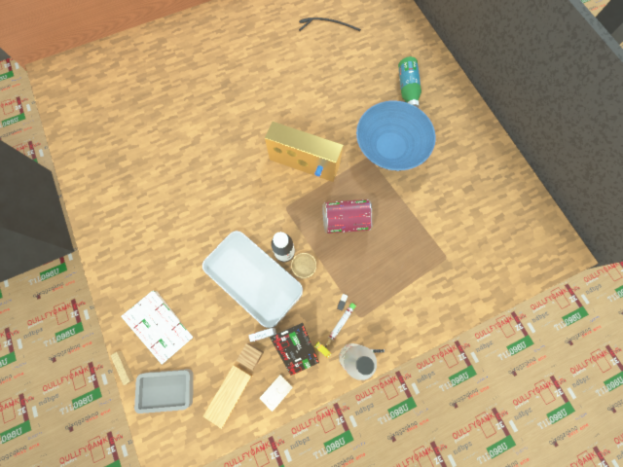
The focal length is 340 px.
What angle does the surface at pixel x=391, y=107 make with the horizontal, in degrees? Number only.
53
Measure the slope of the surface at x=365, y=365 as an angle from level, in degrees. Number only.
0
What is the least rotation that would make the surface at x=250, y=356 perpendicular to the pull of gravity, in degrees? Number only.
0
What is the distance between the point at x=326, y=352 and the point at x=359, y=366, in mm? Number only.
122
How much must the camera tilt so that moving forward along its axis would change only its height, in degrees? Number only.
16
